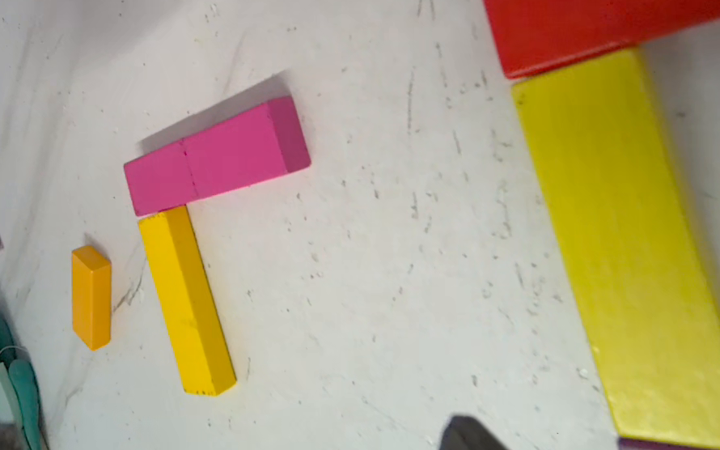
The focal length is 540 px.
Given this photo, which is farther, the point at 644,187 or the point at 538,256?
the point at 538,256

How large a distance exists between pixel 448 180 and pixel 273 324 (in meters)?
0.115

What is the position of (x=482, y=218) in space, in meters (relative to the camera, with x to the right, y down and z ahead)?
(0.037, -0.003, 0.192)

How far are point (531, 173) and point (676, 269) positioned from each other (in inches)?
1.66

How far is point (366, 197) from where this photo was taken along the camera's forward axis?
21.5 centimetres

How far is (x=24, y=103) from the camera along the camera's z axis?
14.92 inches

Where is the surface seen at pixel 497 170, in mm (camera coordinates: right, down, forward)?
(41, -17, 185)

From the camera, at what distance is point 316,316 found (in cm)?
24.6

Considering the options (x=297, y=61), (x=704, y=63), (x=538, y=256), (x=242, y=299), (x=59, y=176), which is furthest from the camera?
(x=59, y=176)

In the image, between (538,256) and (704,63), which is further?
(538,256)

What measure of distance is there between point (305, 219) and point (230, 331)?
0.285ft

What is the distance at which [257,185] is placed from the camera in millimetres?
249

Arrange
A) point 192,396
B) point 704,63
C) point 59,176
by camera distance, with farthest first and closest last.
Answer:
1. point 59,176
2. point 192,396
3. point 704,63

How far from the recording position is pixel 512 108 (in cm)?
17.7

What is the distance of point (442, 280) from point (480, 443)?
0.111 meters

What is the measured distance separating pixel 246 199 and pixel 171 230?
51 millimetres

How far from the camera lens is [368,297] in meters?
0.228

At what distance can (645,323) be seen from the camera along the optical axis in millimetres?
161

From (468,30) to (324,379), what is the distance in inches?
5.93

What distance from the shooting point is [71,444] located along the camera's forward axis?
0.467 meters

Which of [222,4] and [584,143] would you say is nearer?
[584,143]

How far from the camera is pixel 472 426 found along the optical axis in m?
0.100

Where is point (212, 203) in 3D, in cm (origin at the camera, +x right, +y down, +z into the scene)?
(-7.6, -1.0, 27.0)
